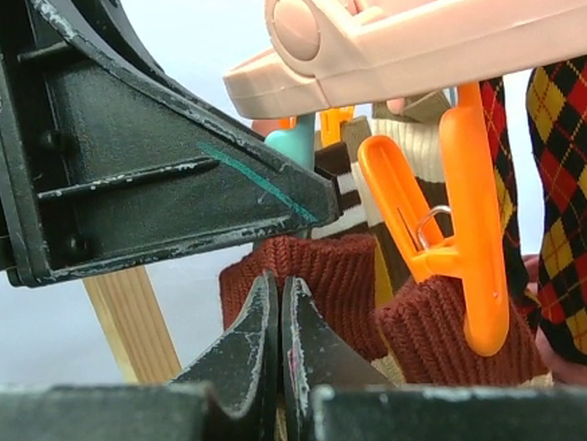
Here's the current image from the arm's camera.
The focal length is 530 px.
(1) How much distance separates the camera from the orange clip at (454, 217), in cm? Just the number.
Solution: 12
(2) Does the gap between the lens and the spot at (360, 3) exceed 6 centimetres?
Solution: yes
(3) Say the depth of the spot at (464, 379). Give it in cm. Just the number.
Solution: 12
